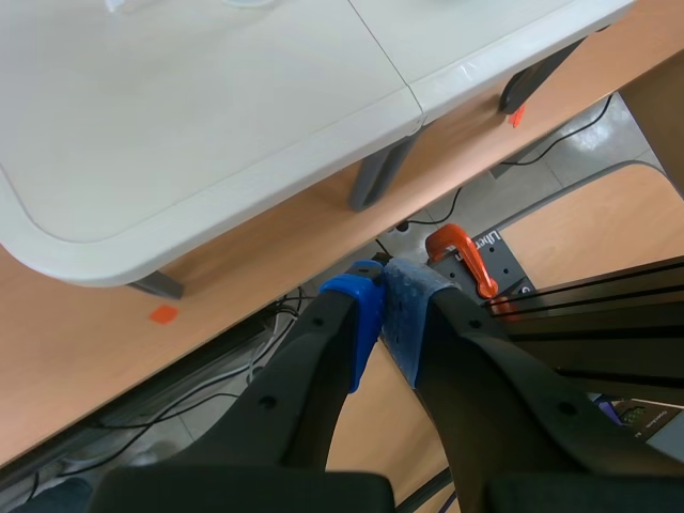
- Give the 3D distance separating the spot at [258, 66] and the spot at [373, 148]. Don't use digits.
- ten centimetres
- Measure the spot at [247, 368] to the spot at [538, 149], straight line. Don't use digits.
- one hundred eight centimetres
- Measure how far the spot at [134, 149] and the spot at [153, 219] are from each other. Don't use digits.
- five centimetres
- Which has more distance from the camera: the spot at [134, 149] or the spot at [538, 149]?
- the spot at [538, 149]
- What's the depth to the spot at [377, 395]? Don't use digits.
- forty-six centimetres
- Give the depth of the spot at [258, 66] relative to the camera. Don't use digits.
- twenty-eight centimetres
